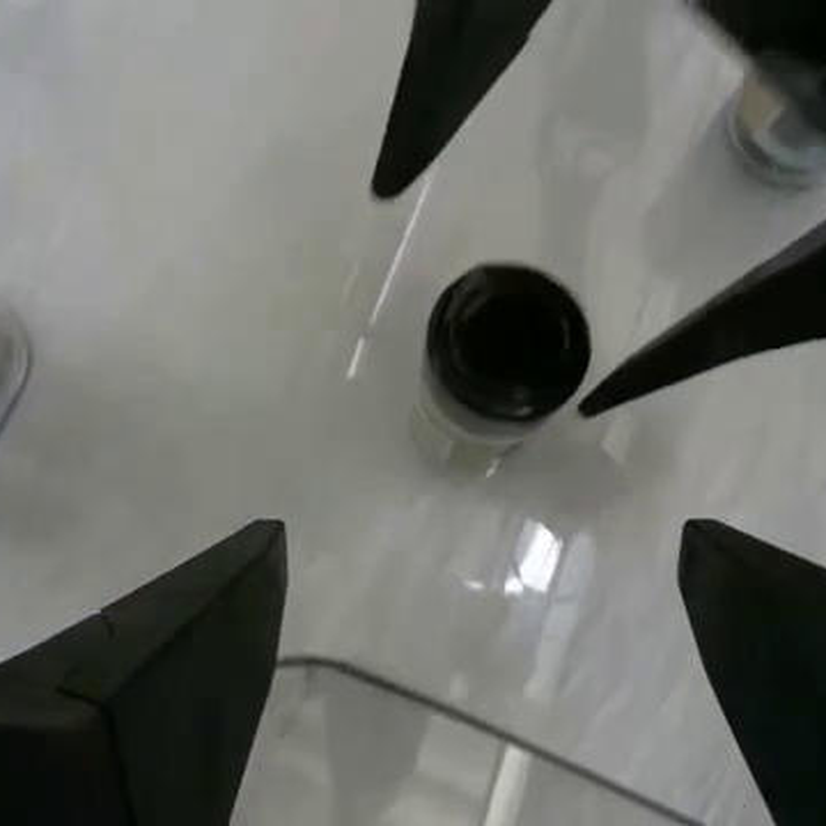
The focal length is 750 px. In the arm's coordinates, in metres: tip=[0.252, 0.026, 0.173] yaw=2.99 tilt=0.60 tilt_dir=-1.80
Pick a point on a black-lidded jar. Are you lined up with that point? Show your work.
Black-lidded jar: at (508, 345)
Spot straight below the gripper: (422, 588)
Gap right in the image ≈ 0.017 m
Gap up in the image ≈ 0.060 m
Image right, in the arm's axes = (cos(yaw), sin(yaw)) = (cos(2.99), sin(2.99)) = (-0.989, 0.151)
Image up, in the arm's axes = (-sin(yaw), cos(yaw)) = (-0.151, -0.989)
Move = gap right × image right + gap up × image up = 0.017 × (-0.989, 0.151) + 0.060 × (-0.151, -0.989) = (-0.026, -0.057) m
New position = tip + move = (0.252, 0.026) + (-0.026, -0.057) = (0.226, -0.031) m
Length of the move = √((-0.026)² + (-0.057)²) = 0.063 m
Lined up (within 0.02 m)? 0.063 ≥ 0.02, so no
